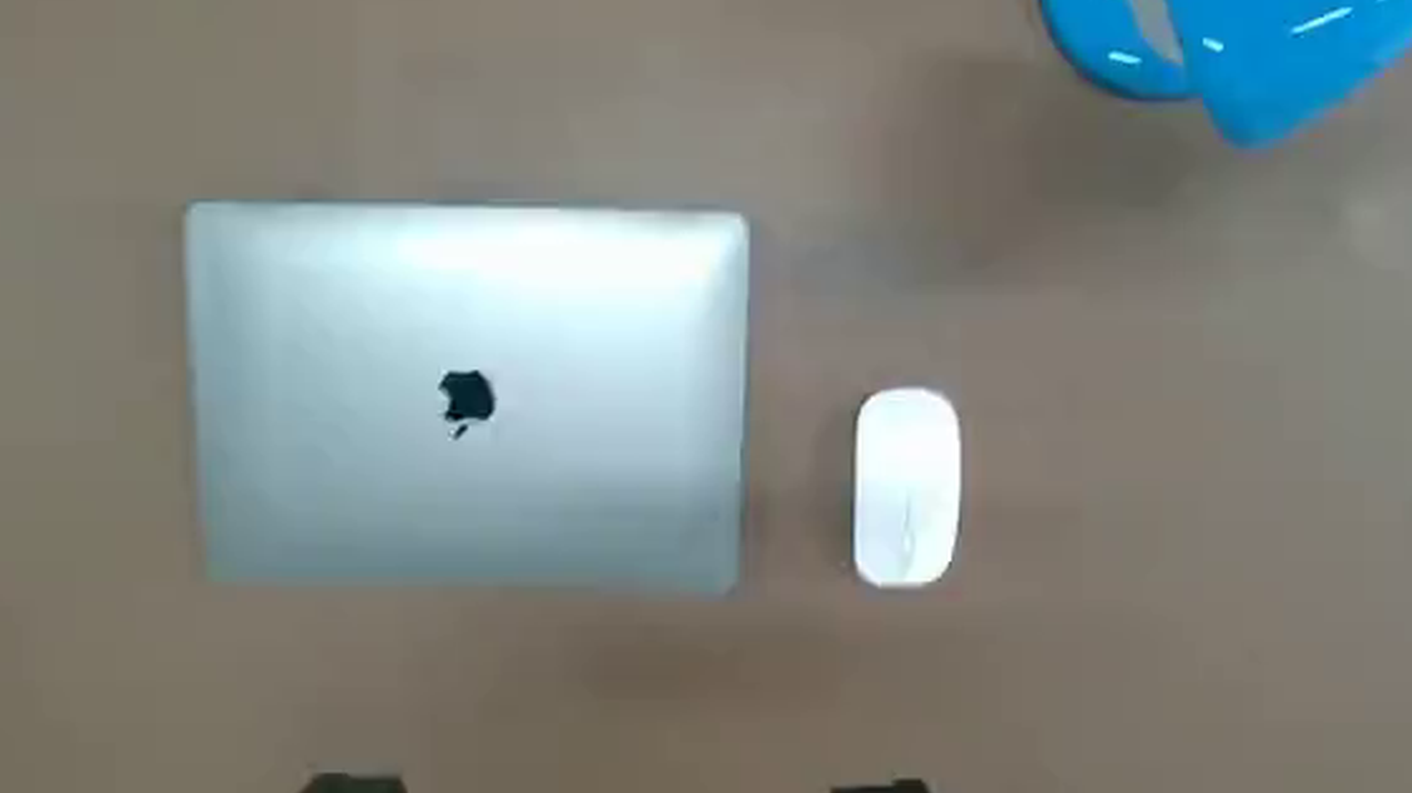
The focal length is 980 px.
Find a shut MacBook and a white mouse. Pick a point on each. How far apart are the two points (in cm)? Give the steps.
Shut MacBook: at (471, 399), depth ≈ 54.0 cm
White mouse: at (909, 489), depth ≈ 54.9 cm
Difference across the image ≈ 25.0 cm
Depth difference = 54.9 - 54.0 = 0.9 cm
Distance = √(difference across the image² + depth difference²) = √(25.0² + 0.9²) = 25.0 cm
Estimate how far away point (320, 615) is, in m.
0.567
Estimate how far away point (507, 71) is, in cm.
52.0
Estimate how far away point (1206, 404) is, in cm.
55.4
